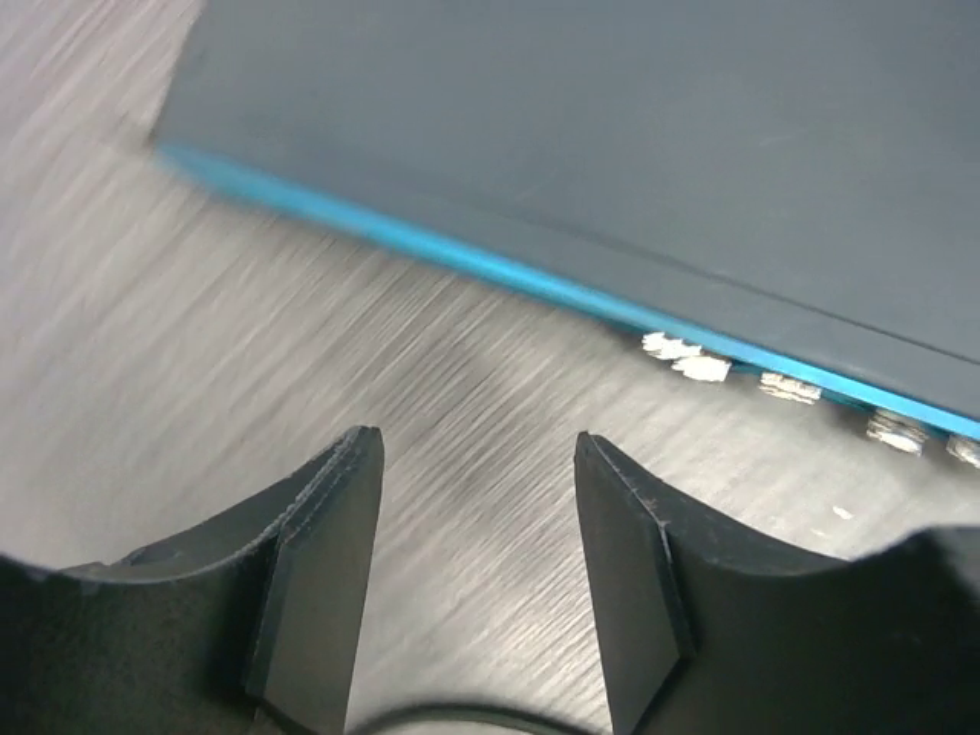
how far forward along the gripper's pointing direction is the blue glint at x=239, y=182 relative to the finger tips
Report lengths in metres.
0.098
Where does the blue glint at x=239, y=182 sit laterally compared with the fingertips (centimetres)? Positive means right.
-8.1
